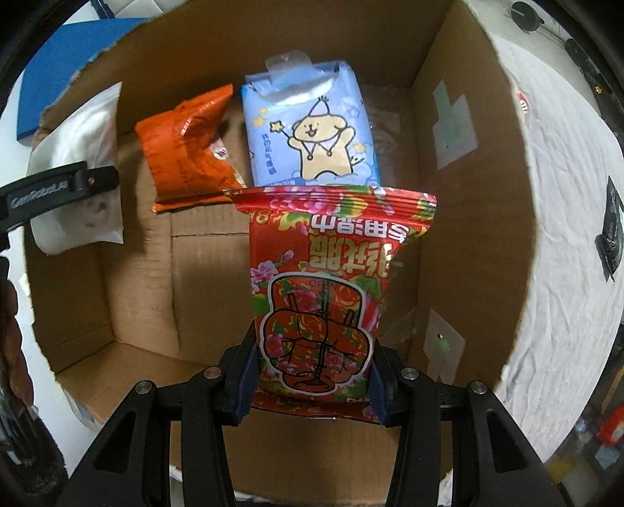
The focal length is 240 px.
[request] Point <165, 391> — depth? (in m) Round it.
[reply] 0.07
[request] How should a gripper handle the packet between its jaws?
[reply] Squeeze it gently from both sides so the soft wrapper doesn't burst or crush what's inside.
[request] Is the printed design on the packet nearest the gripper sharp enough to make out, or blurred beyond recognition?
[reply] Sharp enough to make out
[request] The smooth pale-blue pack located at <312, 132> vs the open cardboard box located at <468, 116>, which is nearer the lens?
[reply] open cardboard box
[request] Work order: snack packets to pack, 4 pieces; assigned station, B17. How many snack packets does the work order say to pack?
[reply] 4 pieces
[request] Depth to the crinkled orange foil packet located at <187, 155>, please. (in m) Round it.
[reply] 0.12
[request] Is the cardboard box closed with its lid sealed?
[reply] No, it's open.
